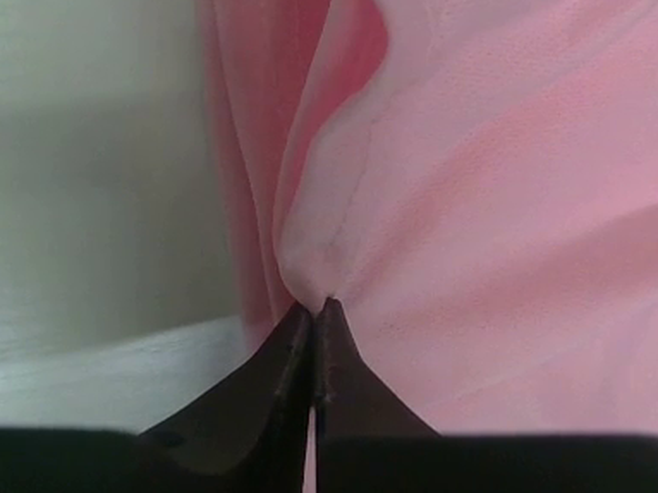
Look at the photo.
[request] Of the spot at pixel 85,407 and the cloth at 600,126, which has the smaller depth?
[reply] It looks like the spot at pixel 85,407 is nearer.
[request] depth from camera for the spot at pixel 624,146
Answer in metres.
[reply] Around 0.181 metres.
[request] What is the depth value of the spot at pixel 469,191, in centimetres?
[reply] 16.6 centimetres, roughly.
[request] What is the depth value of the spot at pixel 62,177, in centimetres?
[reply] 12.8 centimetres or so.
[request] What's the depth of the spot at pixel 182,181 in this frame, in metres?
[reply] Roughly 0.137 metres from the viewpoint.
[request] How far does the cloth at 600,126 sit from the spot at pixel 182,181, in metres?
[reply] About 0.110 metres.
